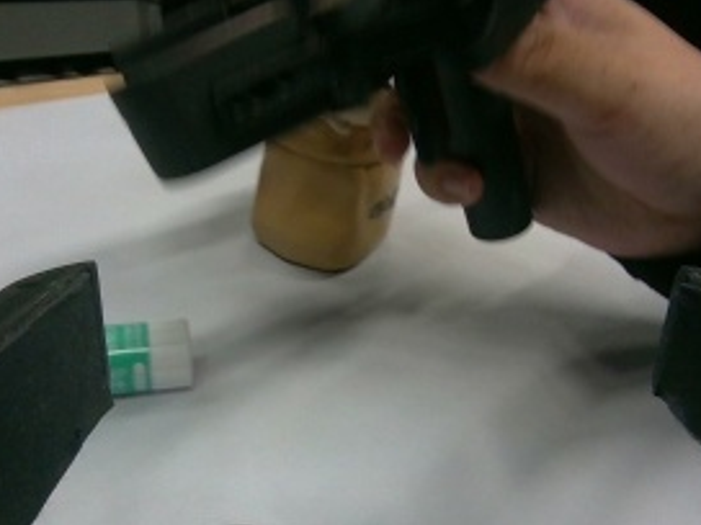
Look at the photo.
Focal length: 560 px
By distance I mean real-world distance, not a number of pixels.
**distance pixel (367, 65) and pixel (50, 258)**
About 20.4 cm.

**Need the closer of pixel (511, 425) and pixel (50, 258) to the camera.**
Pixel (511, 425).

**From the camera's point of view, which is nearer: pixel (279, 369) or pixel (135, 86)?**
Pixel (135, 86).

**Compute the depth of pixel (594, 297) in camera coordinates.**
About 30.9 cm.

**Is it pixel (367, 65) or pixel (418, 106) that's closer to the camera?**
Pixel (367, 65).

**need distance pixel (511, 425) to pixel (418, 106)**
About 12.8 cm.

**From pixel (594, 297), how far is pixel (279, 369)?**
About 18.2 cm.

